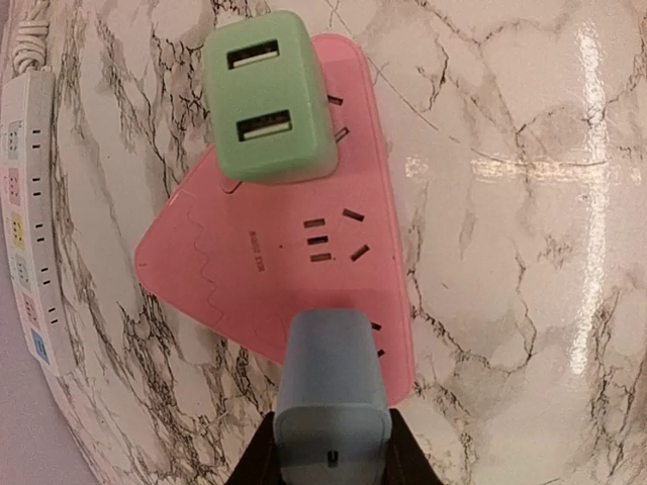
**The point at (367, 471) or the point at (241, 335), farther from camera?**
the point at (241, 335)

**Which sits closer to the camera, the point at (618, 178) or the point at (80, 190), in this frame?**
the point at (618, 178)

**In this picture, how far from the camera is the point at (199, 442)?**
23.7 cm

**distance from the point at (367, 471) to the point at (199, 442)?**
22.5 cm

**What distance is the point at (269, 230) from the camera at?**
12.4 cm

